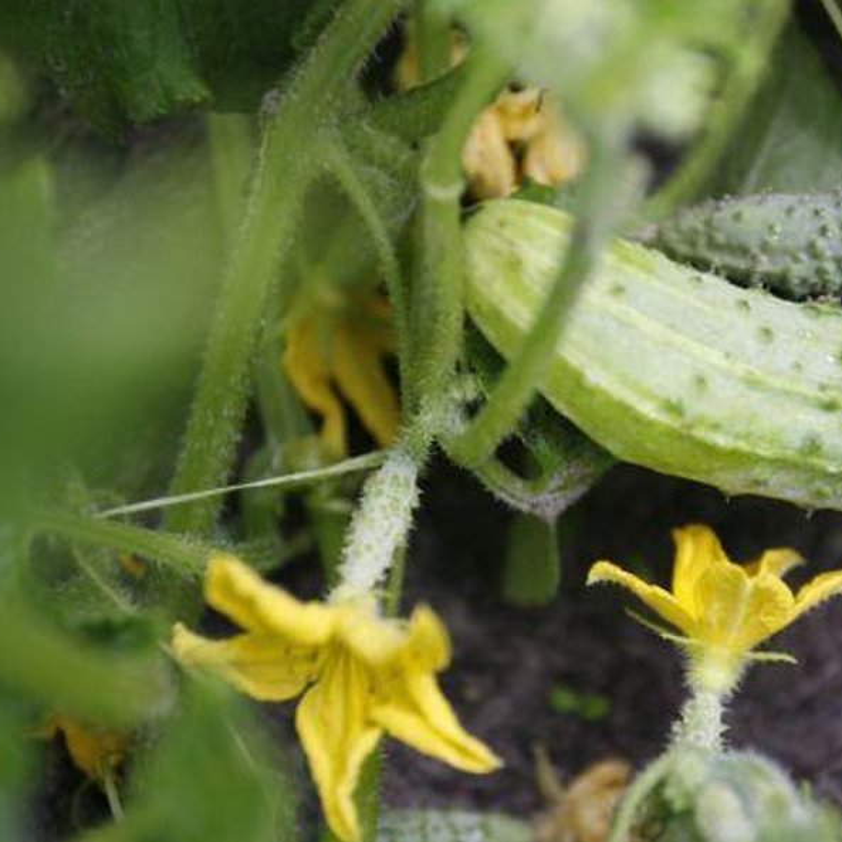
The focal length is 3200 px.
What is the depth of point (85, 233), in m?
0.638
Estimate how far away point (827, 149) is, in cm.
65.8
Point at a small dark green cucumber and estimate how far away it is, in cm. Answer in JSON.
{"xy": [822, 240], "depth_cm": 60.9}
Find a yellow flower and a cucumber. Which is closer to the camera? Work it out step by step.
Yellow flower: at (337, 678), depth: about 53.0 cm
Cucumber: at (773, 379), depth: about 58.9 cm
Depths: 53.0 < 58.9
Answer: yellow flower
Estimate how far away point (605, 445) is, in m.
0.592
